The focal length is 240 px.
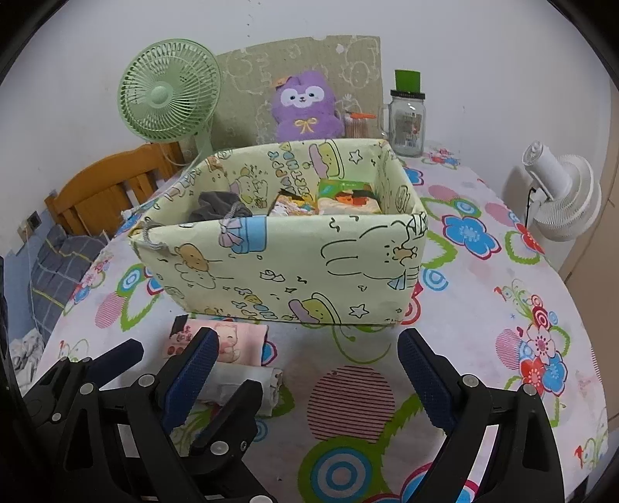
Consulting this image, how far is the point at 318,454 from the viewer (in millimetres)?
113

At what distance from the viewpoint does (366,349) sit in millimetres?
162

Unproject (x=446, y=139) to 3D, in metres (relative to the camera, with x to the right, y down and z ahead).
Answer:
(0.372, -0.335, 0.493)

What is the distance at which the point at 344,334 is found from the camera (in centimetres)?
17.4

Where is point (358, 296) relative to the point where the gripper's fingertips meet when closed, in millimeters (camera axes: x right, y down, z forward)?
(31, -17, 18)

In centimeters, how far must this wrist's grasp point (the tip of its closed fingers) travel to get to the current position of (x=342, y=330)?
5.6

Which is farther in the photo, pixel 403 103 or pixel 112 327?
pixel 403 103

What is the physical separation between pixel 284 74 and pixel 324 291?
21.51 inches

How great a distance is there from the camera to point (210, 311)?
0.186 meters

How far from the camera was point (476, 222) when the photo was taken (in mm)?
253

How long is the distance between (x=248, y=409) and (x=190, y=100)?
0.447 m

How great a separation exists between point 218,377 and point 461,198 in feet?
1.228

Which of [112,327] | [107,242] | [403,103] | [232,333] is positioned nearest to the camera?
[232,333]

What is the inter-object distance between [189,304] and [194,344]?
10.3cm

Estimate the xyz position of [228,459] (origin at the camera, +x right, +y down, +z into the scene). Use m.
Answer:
(-0.029, 0.071, 0.062)

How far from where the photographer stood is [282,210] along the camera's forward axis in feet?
0.643

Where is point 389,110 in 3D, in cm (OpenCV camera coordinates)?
(16.3, -30.6, 38.1)

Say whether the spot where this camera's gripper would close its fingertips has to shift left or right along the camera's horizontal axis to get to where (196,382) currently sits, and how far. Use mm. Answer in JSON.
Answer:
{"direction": "left", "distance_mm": 47}

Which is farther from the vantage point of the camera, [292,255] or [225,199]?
[225,199]

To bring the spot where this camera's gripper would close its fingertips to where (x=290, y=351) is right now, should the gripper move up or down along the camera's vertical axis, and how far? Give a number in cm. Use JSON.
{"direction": "down", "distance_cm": 2.8}

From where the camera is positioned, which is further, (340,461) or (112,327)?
(112,327)

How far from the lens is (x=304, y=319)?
6.76 inches

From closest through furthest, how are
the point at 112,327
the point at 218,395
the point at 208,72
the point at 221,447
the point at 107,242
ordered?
the point at 221,447
the point at 218,395
the point at 112,327
the point at 208,72
the point at 107,242

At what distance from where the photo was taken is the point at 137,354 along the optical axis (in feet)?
0.442

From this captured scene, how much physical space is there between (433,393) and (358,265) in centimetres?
7.6

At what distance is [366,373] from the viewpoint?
0.150m

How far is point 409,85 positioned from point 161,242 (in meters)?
0.475
